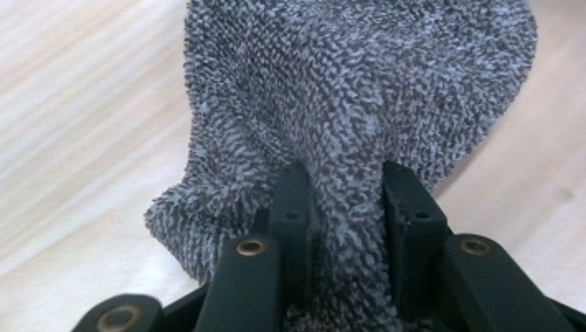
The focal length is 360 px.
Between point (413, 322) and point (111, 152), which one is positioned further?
point (111, 152)

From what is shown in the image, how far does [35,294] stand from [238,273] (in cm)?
10.1

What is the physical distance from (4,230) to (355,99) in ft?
0.424

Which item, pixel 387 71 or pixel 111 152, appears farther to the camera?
pixel 111 152

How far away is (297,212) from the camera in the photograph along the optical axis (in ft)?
0.226

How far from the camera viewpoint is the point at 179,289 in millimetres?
123

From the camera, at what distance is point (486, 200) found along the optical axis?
0.127m

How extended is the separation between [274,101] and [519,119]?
0.101m

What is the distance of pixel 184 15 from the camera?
0.477ft

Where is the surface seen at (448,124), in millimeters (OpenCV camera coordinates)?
(39, -10, 89)

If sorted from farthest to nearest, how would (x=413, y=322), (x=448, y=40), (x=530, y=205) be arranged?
(x=530, y=205) → (x=448, y=40) → (x=413, y=322)

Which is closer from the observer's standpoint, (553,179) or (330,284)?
(330,284)

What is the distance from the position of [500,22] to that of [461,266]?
71 millimetres

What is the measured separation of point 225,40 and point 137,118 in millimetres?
57

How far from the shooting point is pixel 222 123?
0.098m

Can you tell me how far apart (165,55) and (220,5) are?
0.054 meters

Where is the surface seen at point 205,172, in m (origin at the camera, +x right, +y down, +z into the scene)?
(-0.023, 0.002, 0.095)

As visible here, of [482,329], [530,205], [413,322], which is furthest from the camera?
[530,205]

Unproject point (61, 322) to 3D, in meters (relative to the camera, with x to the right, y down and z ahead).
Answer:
(-0.076, 0.052, 0.121)

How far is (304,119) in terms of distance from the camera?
8.4 cm

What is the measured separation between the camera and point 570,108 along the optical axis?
0.442 feet

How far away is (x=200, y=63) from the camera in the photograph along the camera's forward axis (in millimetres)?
104

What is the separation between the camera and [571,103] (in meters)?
0.135
